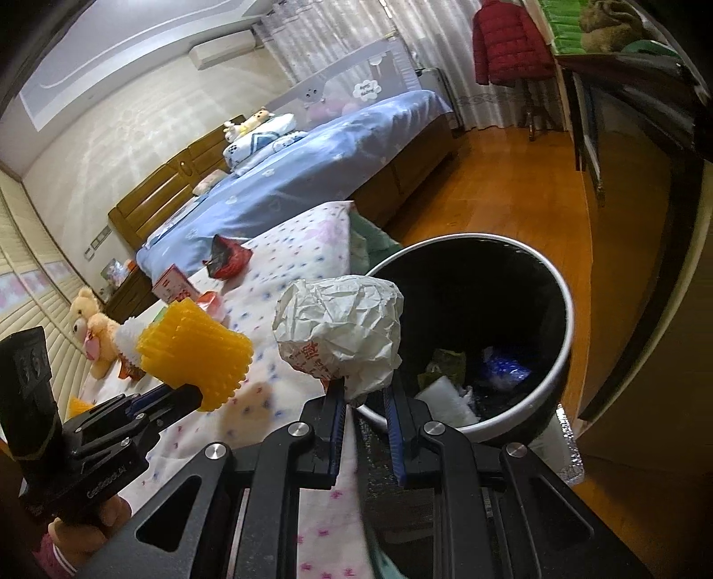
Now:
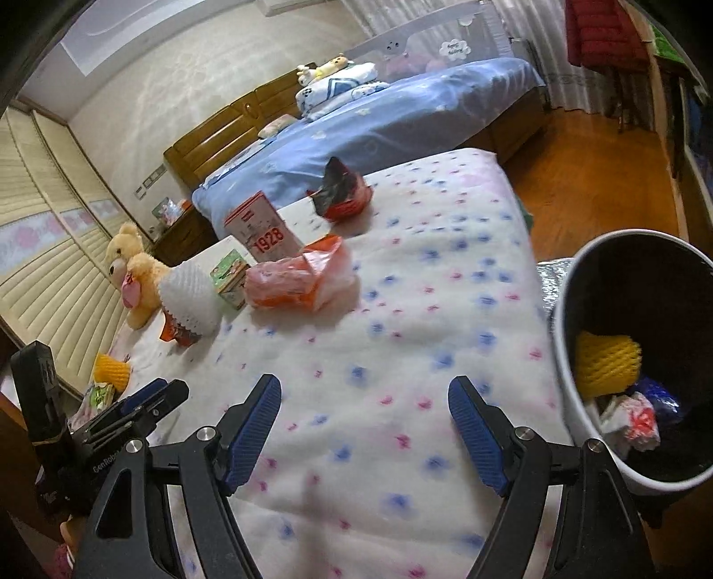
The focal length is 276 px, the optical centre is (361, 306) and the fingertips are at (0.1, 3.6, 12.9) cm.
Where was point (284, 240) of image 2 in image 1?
[191, 296]
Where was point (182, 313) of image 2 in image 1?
[132, 355]
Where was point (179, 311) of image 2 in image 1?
[130, 353]
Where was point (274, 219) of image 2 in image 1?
[183, 283]
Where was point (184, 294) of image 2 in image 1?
[132, 341]
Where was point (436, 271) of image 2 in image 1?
[267, 305]
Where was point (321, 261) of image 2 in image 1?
[201, 309]
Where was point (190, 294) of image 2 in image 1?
[134, 340]
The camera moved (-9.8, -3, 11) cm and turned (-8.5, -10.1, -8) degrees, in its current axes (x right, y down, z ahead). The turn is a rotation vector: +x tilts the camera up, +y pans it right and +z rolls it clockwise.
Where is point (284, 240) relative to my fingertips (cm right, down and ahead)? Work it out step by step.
In image 1: (191, 296)
Lens distortion: too large to triangulate
Depth by eye ≈ 26.1 cm
Right of the camera ≈ -7.6 cm
Down from the camera ≈ -6.6 cm
Offset = (right, down, depth) - fingertips = (-7.6, -6.6, 26.1) - (0.1, 3.6, 12.9) = (-7.7, -10.2, 13.2) cm
Between the fingers? no
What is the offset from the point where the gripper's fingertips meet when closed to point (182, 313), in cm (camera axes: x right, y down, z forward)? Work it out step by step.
In image 1: (132, 355)
Lens distortion: too large to triangulate
Depth by eye ≈ 25.5 cm
Right of the camera ≈ -19.6 cm
Down from the camera ≈ 0.8 cm
Offset = (right, down, depth) - fingertips = (-19.6, 0.8, 25.5) - (0.1, 3.6, 12.9) = (-19.7, -2.8, 12.6) cm
Between the fingers? no
